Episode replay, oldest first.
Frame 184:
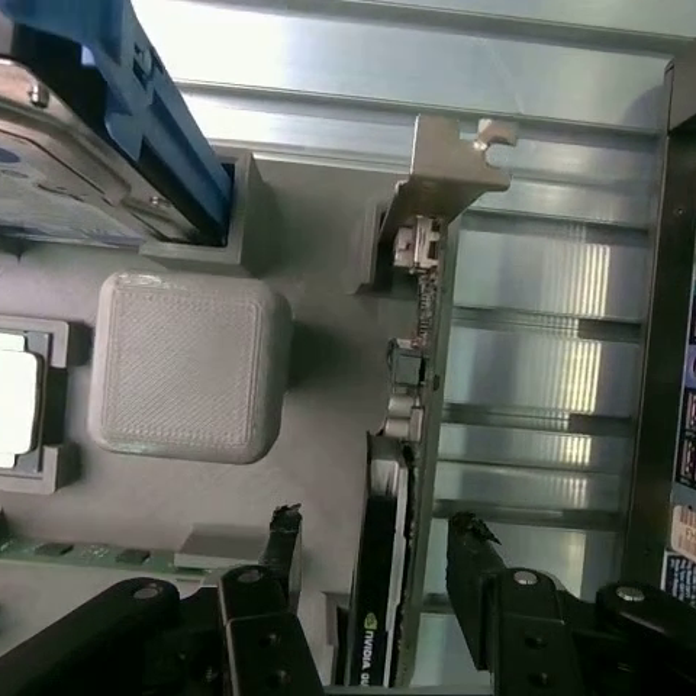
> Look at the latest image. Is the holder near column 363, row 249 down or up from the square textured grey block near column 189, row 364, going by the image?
Up
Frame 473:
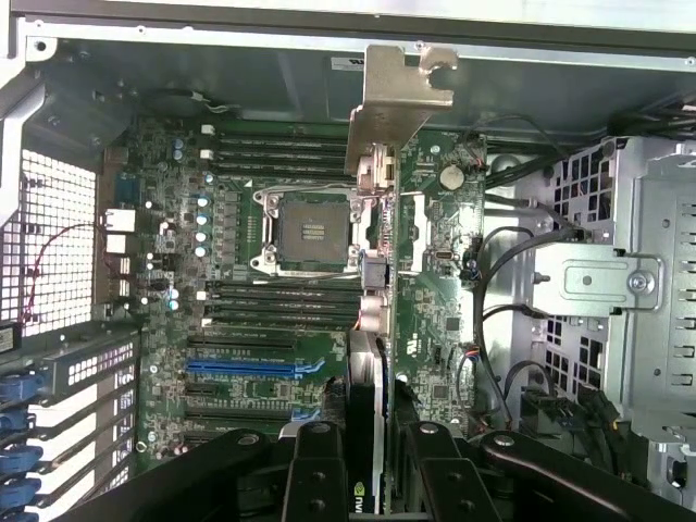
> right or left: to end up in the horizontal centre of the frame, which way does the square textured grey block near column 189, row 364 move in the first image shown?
Right
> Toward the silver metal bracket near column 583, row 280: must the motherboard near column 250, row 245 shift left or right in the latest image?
Right
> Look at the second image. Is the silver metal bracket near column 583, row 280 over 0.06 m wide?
No
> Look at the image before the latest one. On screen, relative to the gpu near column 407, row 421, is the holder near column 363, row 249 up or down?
Up
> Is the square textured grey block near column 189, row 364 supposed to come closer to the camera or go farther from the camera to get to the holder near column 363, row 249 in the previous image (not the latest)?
Farther
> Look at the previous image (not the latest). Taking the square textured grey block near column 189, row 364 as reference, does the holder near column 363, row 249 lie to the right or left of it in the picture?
Right
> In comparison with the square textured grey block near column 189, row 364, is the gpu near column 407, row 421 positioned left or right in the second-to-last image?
Right
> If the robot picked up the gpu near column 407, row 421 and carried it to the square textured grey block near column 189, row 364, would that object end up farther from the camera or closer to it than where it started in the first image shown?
Closer
